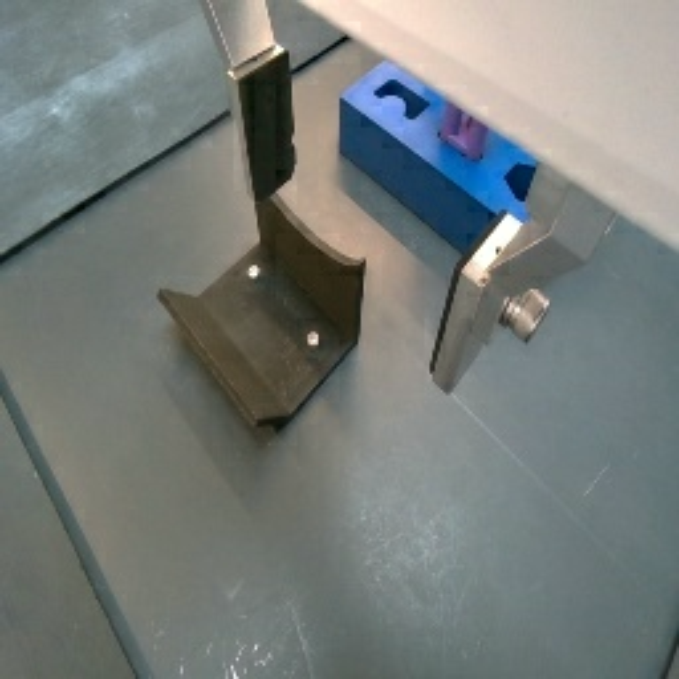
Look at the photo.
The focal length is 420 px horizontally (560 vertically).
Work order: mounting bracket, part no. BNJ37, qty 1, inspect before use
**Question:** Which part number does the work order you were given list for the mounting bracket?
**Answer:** The work order lists part number BNJ37.

**Question:** Please identify which of the fixture at pixel column 266, row 332 and the spot at pixel column 401, row 165 is nearest the camera.
**Answer:** Going with the fixture.

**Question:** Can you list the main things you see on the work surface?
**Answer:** A dark cradle-like holder, a blue block, a purple piece

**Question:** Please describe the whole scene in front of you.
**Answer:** Your two metal gripper fingers reach over a scratched grey work surface. A dark, open-sided holder with two screws in its base sits near the left finger. Behind it is a blue block with cutouts, with a purple piece standing in it.

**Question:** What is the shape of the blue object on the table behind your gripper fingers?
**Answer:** A rectangular block with cutouts

